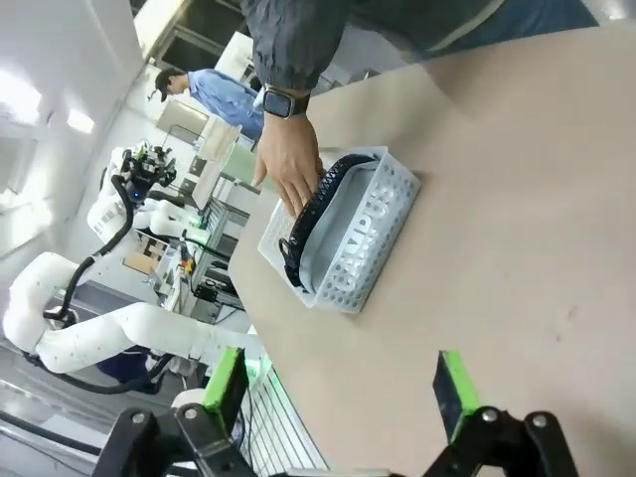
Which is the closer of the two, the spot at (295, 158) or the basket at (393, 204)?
The basket at (393, 204).
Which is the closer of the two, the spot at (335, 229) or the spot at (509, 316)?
The spot at (509, 316).
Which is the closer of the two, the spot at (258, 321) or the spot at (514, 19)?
The spot at (514, 19).
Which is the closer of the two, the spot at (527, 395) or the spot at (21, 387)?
The spot at (527, 395).
